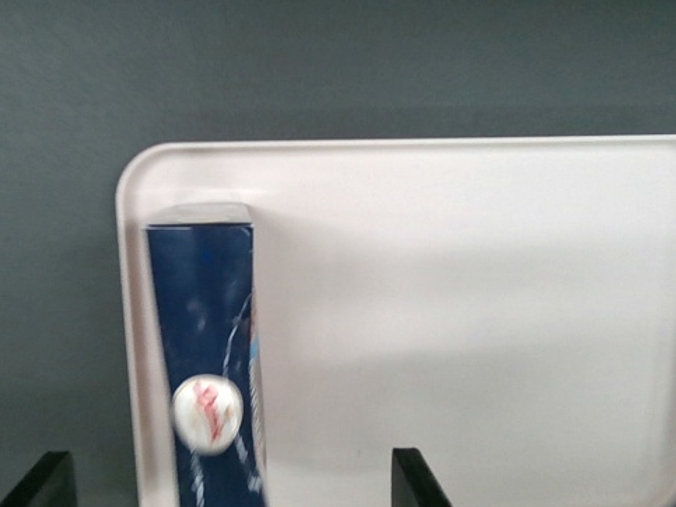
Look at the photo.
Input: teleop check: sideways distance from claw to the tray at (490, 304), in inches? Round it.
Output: Close to 6in to the right.
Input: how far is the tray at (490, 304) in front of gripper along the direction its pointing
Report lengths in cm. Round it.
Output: The tray at (490, 304) is 15cm ahead.
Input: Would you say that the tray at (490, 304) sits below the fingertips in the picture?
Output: No.
